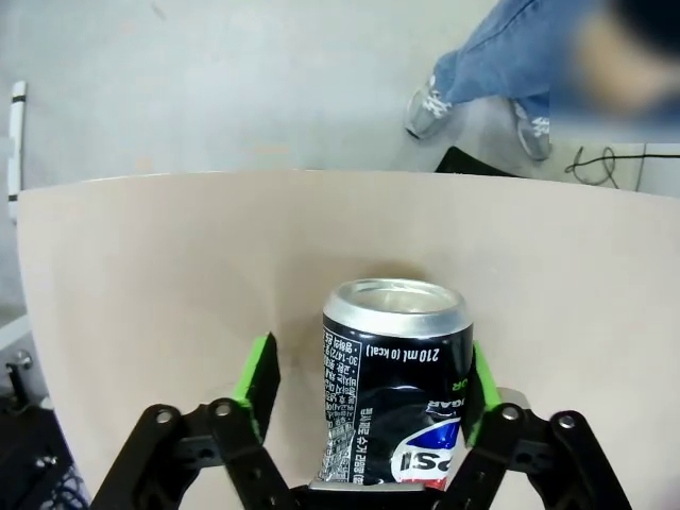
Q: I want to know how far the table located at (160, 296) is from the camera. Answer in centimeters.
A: 15.7
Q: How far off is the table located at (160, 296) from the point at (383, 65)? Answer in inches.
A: 35.7
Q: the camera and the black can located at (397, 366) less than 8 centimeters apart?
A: nope
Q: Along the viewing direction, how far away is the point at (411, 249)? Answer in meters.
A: 0.154
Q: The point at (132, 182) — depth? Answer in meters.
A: 0.146
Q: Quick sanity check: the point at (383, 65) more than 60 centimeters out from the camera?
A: yep
